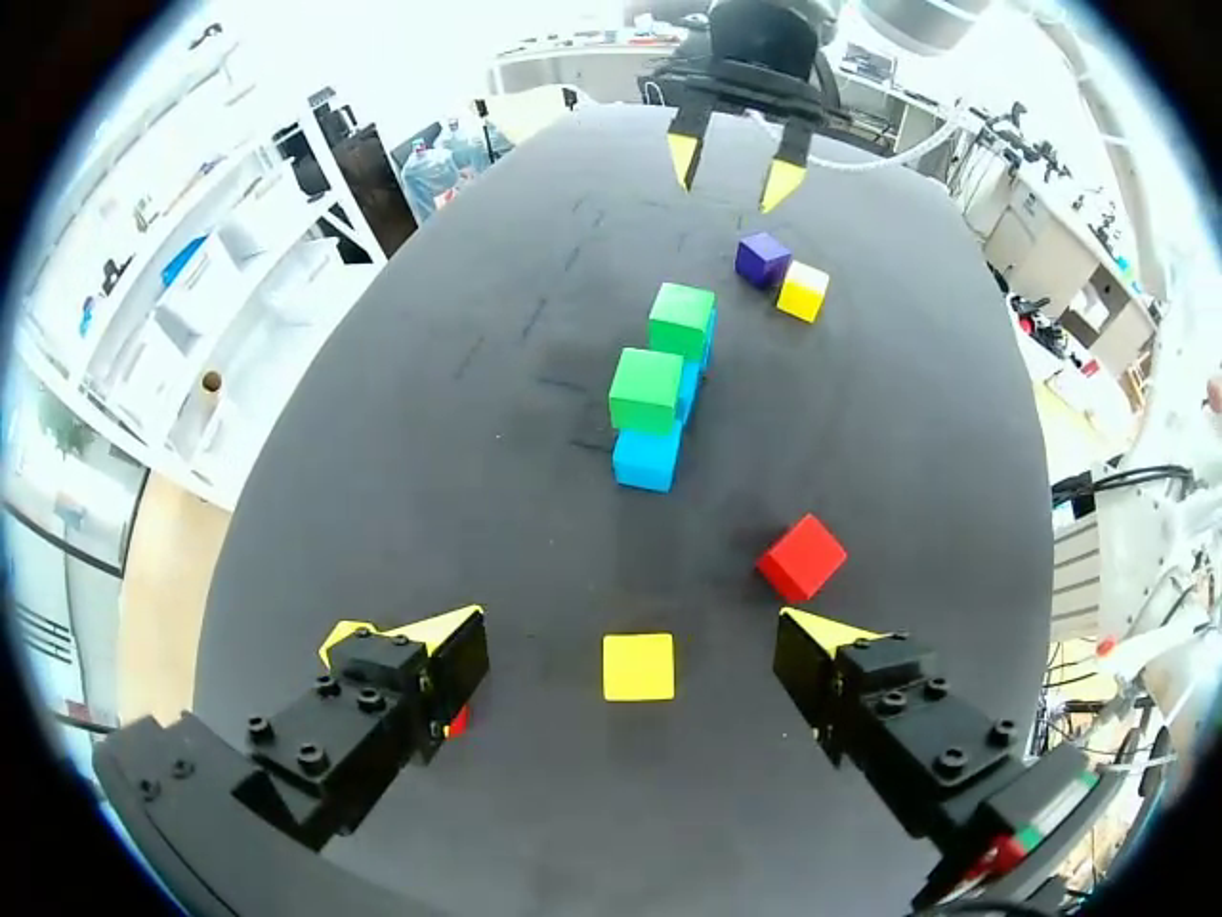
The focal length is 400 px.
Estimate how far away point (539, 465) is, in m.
0.233
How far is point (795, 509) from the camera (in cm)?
21.5
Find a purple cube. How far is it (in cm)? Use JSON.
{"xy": [760, 262], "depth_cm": 26.2}
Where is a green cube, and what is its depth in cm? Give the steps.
Pixel: (642, 396)
Edges: (639, 430), (650, 352)
Apparent span = sqrt((650 - 639)^2 + (430 - 352)^2) = 79 px
True span ≈ 3.8 cm
Depth = focal length * true span / apparent span = 400 * 3.8 / 79 = 19.2 cm
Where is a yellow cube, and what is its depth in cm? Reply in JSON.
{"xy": [638, 660], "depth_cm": 16.2}
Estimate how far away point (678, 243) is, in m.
0.311
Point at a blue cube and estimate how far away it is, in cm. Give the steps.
Pixel: (642, 459)
Edges: (615, 445), (676, 458)
Apparent span = sqrt((676 - 615)^2 + (458 - 445)^2) = 62 px
True span ≈ 3.1 cm
Depth = focal length * true span / apparent span = 400 * 3.1 / 62 = 20.0 cm
